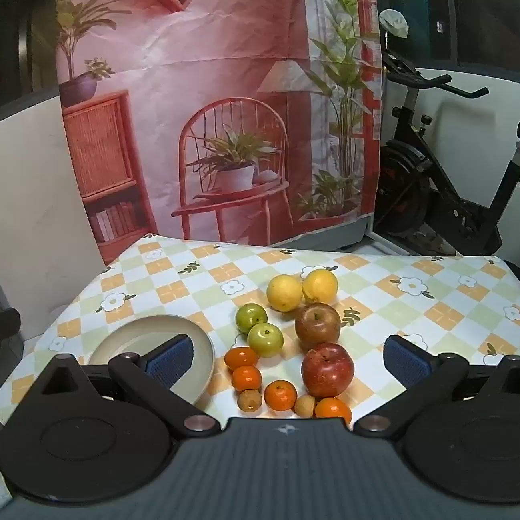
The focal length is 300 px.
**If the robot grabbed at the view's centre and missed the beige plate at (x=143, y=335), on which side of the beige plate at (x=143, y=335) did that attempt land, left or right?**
Right.

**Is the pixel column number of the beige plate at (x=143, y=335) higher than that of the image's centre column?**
No.

